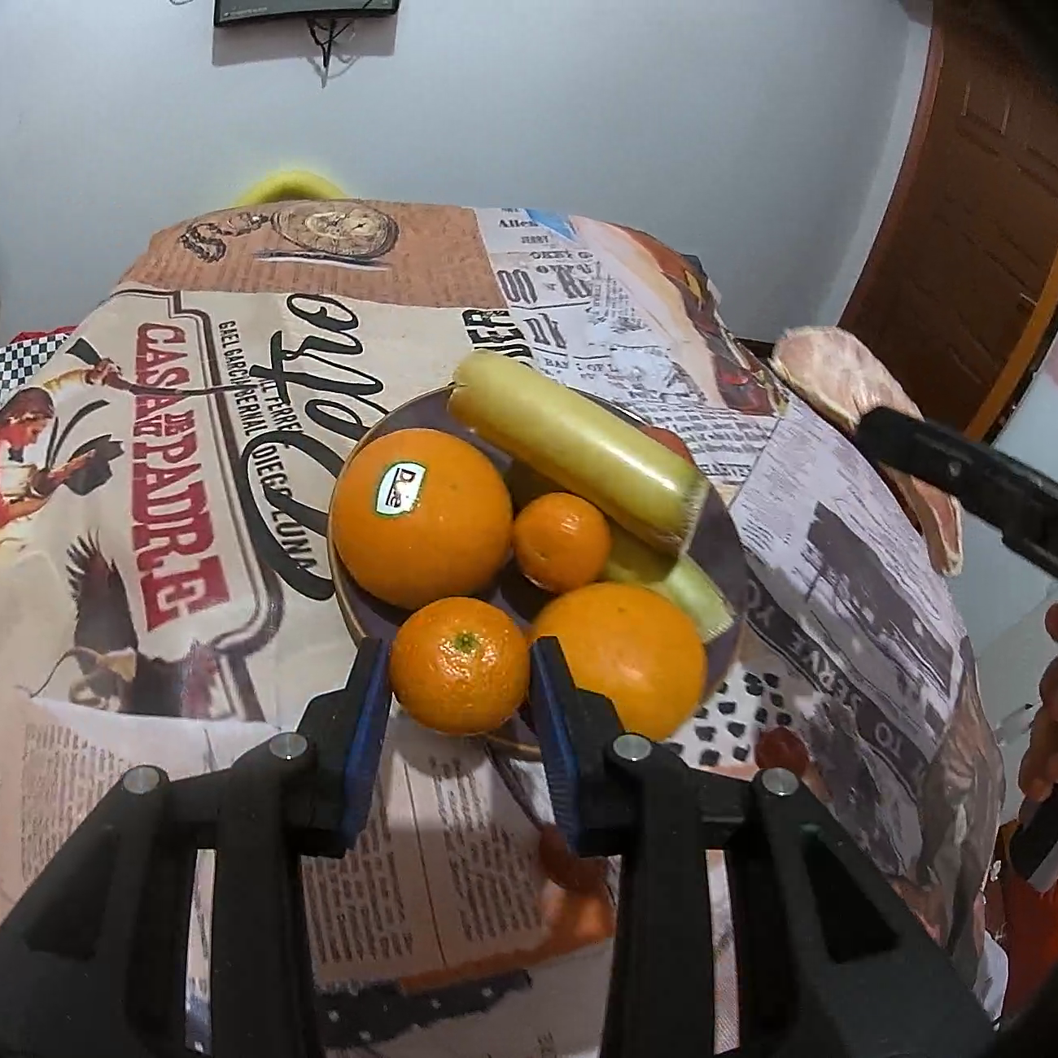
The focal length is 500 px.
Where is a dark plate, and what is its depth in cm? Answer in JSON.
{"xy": [721, 530], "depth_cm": 22.7}
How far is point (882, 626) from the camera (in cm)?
22.8
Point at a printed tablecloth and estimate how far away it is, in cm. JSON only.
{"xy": [54, 521], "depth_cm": 17.8}
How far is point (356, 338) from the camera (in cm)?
33.6
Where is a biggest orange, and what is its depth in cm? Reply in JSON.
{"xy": [421, 521], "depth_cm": 15.7}
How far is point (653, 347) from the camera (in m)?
0.369
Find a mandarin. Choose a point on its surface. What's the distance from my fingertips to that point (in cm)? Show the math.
Where the fingertips would meet: at (462, 655), depth ≈ 13.1 cm
Mandarin: at (459, 666), depth ≈ 10.4 cm
Ahead = object depth - fingertip depth = 10.4 - 13.1 = -2.7 cm
Right of the fingertips ≈ -0.1 cm
Down from the fingertips ≈ -0.4 cm
Total distance = √(ahead² + right² + down²) = √((-2.7)² + (-0.1)² + (-0.4)²) = 2.7 cm
